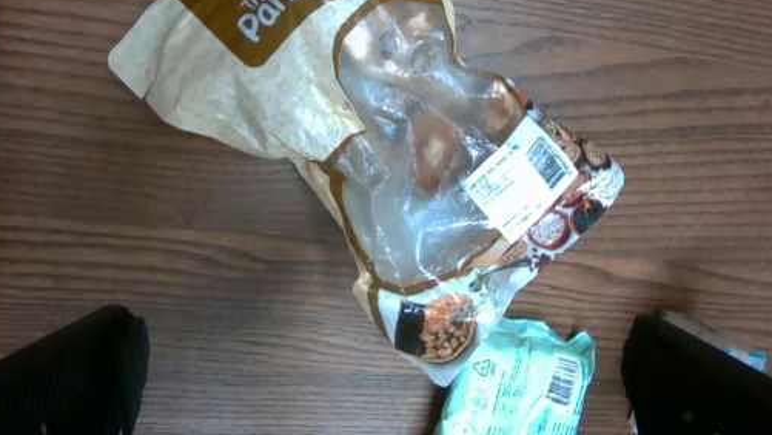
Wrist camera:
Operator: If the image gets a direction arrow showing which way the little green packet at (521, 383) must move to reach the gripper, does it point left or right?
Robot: left
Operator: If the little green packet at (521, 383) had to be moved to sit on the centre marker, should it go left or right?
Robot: left
